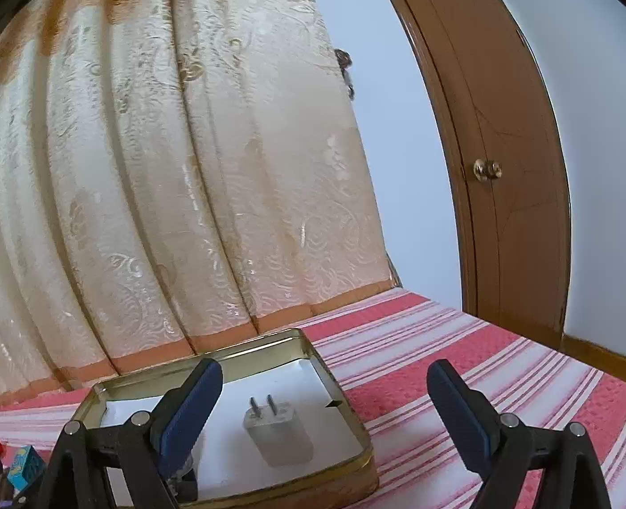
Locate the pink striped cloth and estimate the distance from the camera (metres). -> column 476, row 357, 0.242 metres
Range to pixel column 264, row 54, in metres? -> 0.343 metres
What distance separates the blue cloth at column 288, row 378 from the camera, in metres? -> I can't answer that: there isn't a blue cloth in the photo.
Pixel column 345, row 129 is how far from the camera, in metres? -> 0.402 metres
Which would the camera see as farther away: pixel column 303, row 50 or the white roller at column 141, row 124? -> I can't spot any white roller.
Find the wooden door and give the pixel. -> column 499, row 170
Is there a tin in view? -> Yes
